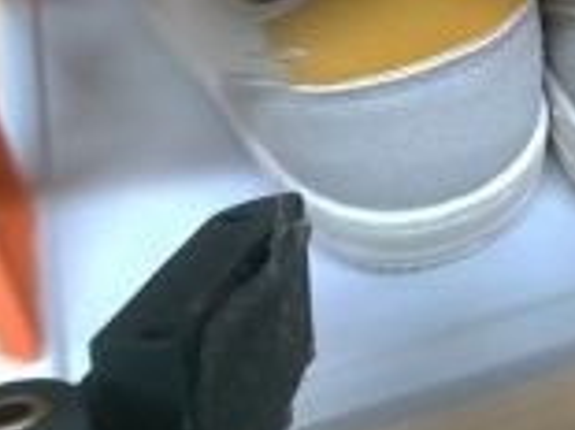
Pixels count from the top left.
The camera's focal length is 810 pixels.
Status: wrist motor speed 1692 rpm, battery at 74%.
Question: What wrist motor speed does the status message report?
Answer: The reported wrist motor speed is 1692 rpm.

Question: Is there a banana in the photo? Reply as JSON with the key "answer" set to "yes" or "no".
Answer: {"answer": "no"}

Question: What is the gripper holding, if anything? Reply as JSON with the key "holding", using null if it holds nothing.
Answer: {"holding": null}

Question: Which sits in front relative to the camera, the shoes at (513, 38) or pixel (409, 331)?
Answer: The shoes at (513, 38)

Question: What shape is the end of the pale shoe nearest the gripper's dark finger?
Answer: It is rounded, curving round in a smooth arc.

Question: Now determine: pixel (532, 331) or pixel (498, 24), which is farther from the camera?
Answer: Pixel (532, 331)

